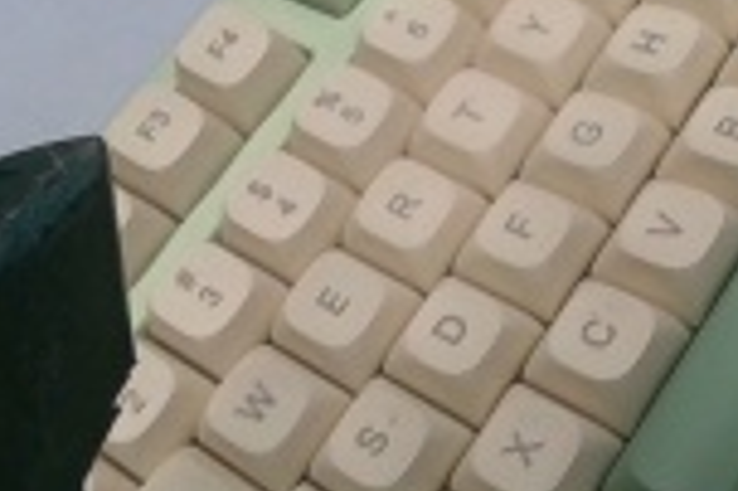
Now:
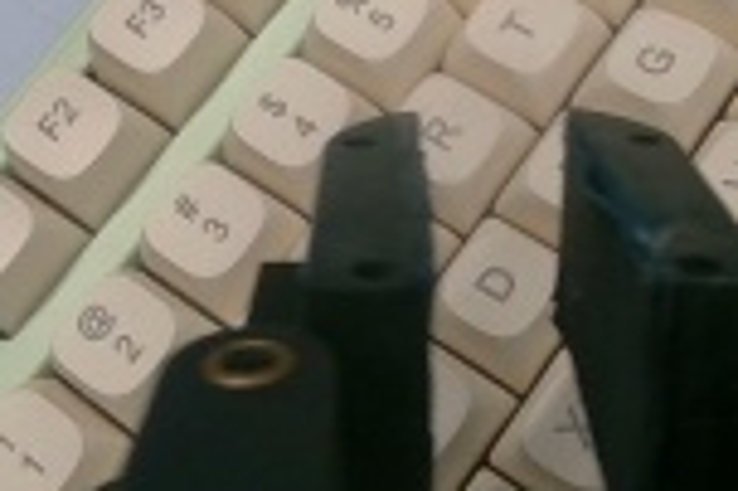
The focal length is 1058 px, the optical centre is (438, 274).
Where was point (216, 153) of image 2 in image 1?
[215, 234]
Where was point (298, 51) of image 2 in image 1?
[285, 145]
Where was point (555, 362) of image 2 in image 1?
[507, 395]
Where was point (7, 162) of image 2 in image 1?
hidden
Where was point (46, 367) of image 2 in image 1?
hidden
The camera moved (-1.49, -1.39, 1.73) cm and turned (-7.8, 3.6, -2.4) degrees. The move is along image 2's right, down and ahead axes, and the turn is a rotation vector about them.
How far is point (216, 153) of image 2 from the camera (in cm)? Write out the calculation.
Same point in image 1: (215, 234)
Lens distortion: small
With the camera's turn undone = (215, 234) rotated by (7.8, -3.6, 2.4) degrees = (145, 75)
Parallax in y = 75 - 153 = -78 px
Pixels from centre = 75 - 274 = -199 px
Depth = (focal length * move down - pixels from centre * move ahead) / parallax = (1058 * (-1.39) - (-199) * 1.73) / (-78) = (-1470.62 - (-344.27)) / (-78) = -1126.35 / (-78) = 14.4 cm
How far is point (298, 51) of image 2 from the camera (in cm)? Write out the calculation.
Same point in image 1: (285, 145)
Lens distortion: small
With the camera's turn undone = (285, 145) rotated by (7.8, -3.6, 2.4) degrees = (220, -15)
Parallax in x = 220 - 298 = -78 px
Pixels from centre = 220 - 438 = -218 px
Depth = (focal length * move right - pixels from centre * move ahead) / parallax = (1058 * (-1.49) - (-218) * 1.73) / (-78) = (-1576.42 - (-377.14)) / (-78) = -1199.28 / (-78) = 15.4 cm
